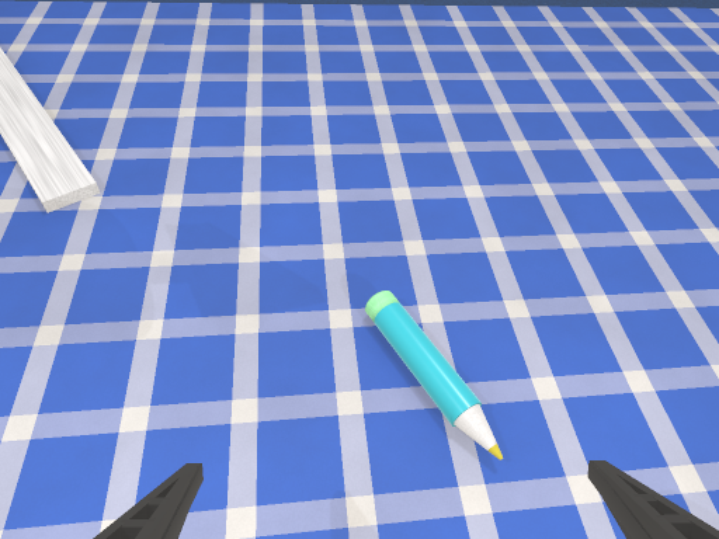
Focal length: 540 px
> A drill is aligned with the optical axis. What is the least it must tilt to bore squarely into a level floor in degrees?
41
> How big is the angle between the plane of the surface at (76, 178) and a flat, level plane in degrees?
0
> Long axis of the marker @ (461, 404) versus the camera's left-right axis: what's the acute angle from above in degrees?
58
